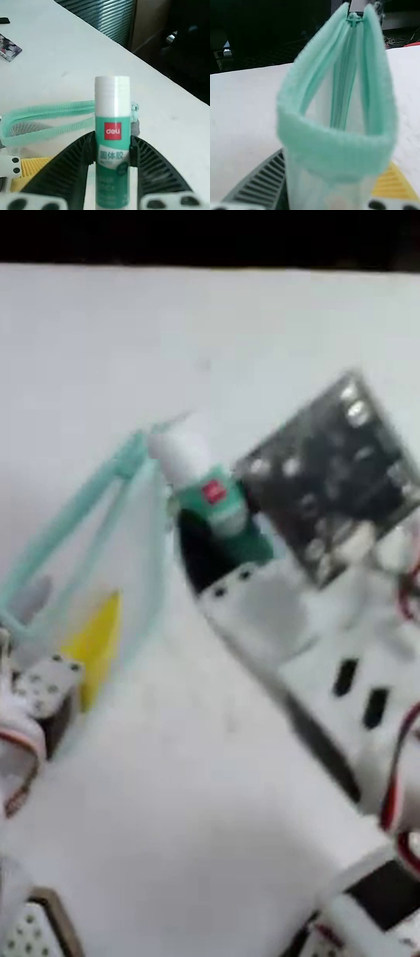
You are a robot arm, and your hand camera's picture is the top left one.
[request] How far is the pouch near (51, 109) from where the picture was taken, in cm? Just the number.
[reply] 20.3
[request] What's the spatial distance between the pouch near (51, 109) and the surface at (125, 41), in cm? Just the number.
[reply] 133.1
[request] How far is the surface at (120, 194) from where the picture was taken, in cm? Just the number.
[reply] 12.6
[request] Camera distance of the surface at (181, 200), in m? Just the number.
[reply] 0.075
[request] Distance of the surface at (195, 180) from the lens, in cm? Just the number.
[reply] 39.2
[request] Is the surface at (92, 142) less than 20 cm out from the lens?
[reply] Yep
